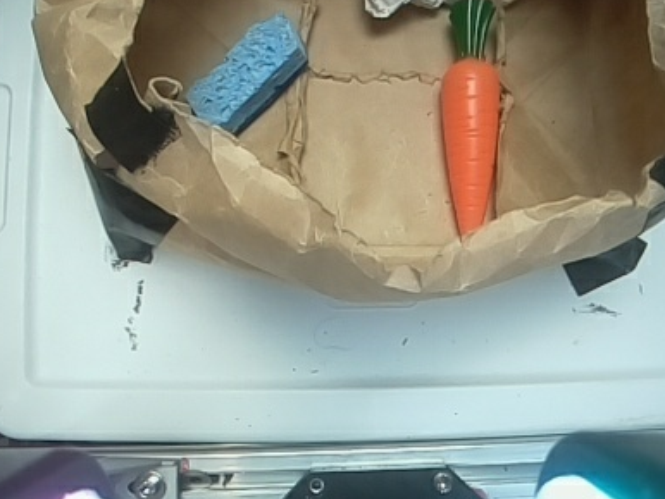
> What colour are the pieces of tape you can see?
Black
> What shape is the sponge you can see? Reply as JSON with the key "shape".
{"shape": "rectangular block"}
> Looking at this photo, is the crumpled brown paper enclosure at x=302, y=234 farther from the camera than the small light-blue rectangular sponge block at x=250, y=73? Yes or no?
no
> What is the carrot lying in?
A crumpled paper enclosure
